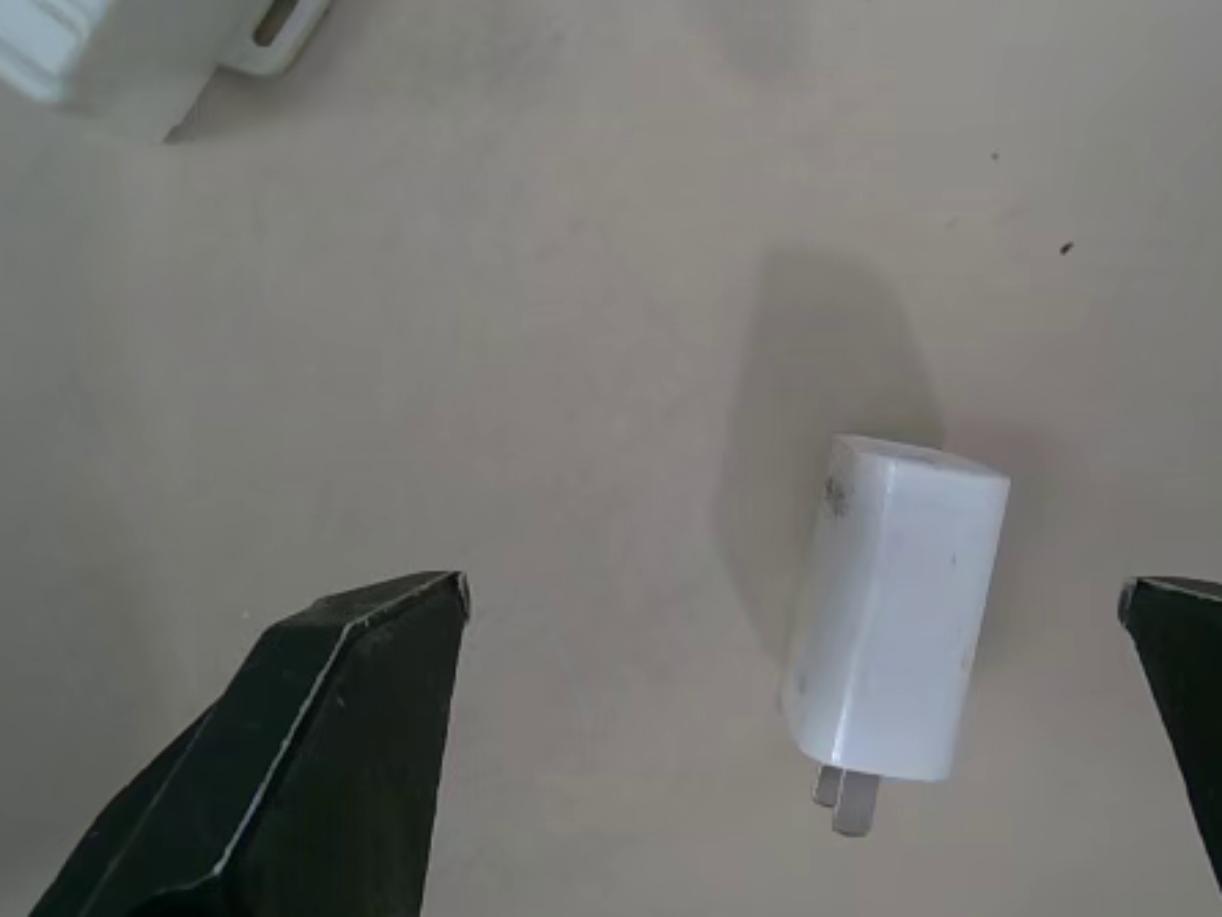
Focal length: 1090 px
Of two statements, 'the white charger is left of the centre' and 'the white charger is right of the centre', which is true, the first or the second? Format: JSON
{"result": "the second"}
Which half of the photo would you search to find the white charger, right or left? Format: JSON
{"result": "right"}
